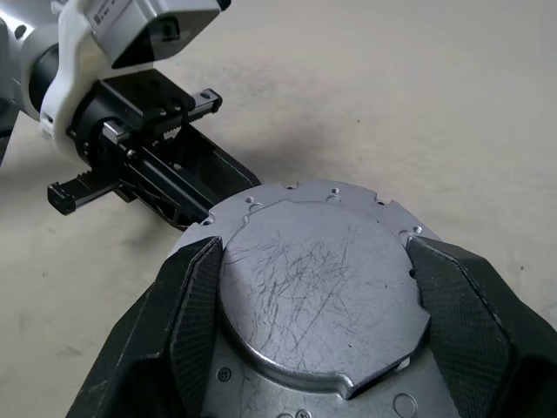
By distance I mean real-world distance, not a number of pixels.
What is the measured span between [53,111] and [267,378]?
12.9cm

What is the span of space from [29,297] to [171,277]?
0.13 meters

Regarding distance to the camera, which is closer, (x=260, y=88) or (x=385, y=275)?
(x=385, y=275)

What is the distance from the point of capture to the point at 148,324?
63mm

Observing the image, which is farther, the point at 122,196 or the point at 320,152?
the point at 320,152

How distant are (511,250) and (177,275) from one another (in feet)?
0.53

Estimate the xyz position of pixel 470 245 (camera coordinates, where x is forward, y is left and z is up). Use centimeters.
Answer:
(16.6, -9.6, -1.7)

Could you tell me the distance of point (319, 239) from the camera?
0.336ft

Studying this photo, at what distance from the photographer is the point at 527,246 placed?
16.3 centimetres

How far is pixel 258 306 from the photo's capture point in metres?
0.09

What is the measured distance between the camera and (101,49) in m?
0.12

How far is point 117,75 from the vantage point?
13.9 centimetres

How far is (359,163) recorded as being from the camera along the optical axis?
219 millimetres

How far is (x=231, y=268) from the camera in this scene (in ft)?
0.32

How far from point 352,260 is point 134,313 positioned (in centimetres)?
5.8

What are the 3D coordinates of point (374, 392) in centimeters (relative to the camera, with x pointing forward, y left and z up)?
(7.5, -2.2, -4.0)

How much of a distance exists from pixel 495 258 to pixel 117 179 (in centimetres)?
17.5

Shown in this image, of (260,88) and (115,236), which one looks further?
(260,88)

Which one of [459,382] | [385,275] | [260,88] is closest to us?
[459,382]

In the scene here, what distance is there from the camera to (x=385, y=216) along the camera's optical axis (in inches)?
4.48

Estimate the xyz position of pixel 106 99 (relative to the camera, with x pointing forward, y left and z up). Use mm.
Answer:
(133, 66, 43)

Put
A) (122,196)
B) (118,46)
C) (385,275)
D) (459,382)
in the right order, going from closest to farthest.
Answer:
(459,382) → (385,275) → (118,46) → (122,196)

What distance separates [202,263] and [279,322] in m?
0.02
